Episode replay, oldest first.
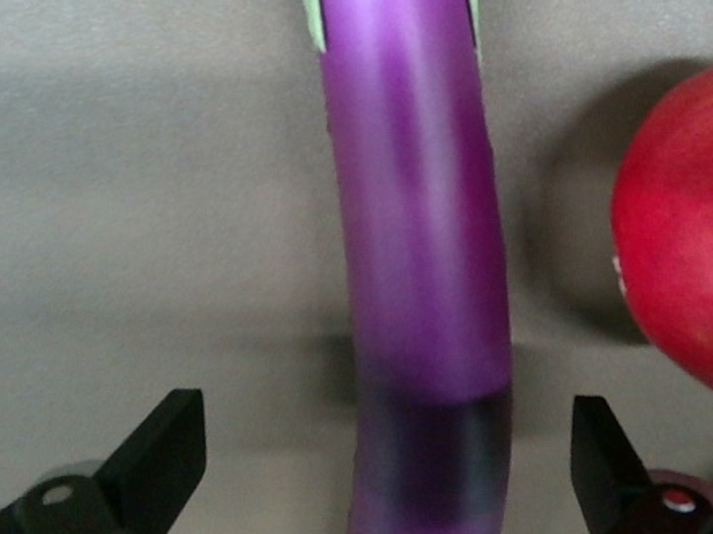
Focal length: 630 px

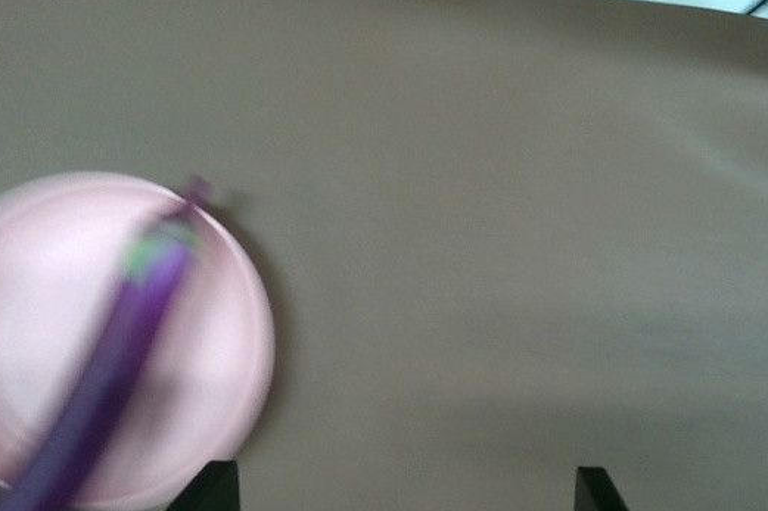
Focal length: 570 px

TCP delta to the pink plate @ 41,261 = 24 cm left, 6 cm up and 19 cm forward.
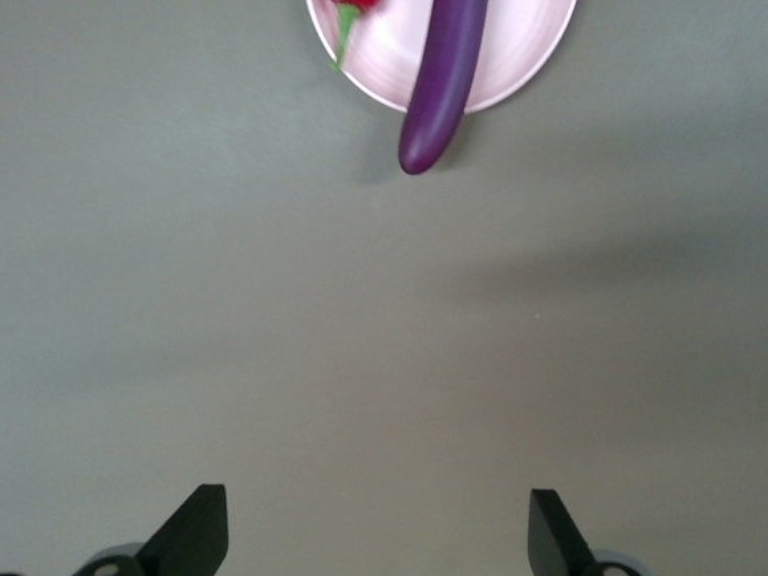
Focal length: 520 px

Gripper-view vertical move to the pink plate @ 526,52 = Up.
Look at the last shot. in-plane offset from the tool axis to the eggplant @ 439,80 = 3 cm right and 21 cm up.
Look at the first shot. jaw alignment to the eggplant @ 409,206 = 1 cm right and 6 cm up.
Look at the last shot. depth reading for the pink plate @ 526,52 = 39 cm.
